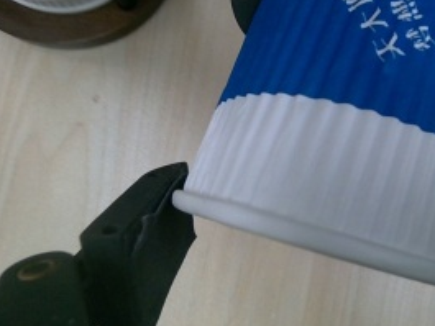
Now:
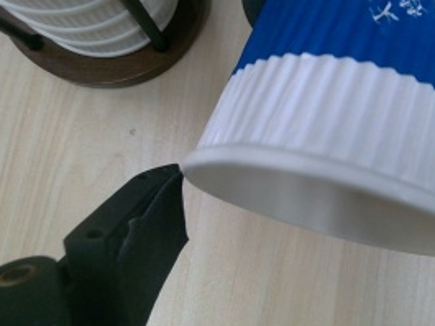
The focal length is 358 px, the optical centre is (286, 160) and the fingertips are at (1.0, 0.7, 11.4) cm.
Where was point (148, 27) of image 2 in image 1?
out of view
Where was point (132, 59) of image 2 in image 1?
[92, 18]
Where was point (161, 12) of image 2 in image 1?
out of view
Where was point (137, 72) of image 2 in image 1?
[99, 33]
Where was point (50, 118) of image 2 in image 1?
[0, 81]
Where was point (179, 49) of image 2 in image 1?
[147, 8]
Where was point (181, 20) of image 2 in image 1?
out of view
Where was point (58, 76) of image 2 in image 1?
[6, 32]
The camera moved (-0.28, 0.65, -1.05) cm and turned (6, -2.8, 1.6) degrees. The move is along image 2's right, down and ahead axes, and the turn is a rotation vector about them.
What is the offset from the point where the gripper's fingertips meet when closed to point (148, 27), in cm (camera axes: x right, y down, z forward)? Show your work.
In image 1: out of view, so can't triangulate
Estimated depth ≈ 16.2 cm
Right of the camera = (x - centre x) · depth / focal length = (148 - 286) · 16.2 / 358 = -6.2 cm
Down from the camera = (y - centre y) · depth / focal length = (27 - 160) · 16.2 / 358 = -6.0 cm
Offset = (right, down, depth) - fingertips = (-6.2, -6.0, 16.2) - (1.0, 0.7, 11.4) = (-7.2, -6.7, 4.8) cm
Between the fingers? no
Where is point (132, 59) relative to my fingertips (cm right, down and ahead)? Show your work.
In image 1: (92, 18)
Lens distortion: small
With the camera's turn undone = (92, 18) rotated by (-6, 2.8, -1.6) degrees = (117, 68)
Shift in x = 117 - 132 = -15 px
Pixels from centre = 117 - 286 = -169 px
Depth = (focal length · move right - pixels from centre · move ahead) / shift = (358 · (-0.28) - (-169) · (-1.05)) / (-15) = (-100.24 - 177.45) / (-15) = -277.69 / (-15) = 18.5 cm
Right of the camera = (x - centre x) · depth / focal length = (132 - 286) · 18.5 / 358 = -8.0 cm
Down from the camera = (y - centre y) · depth / focal length = (59 - 160) · 18.5 / 358 = -5.2 cm
Offset = (right, down, depth) - fingertips = (-8.0, -5.2, 18.5) - (1.0, 0.7, 11.4) = (-9.0, -5.9, 7.1) cm
Between the fingers? no
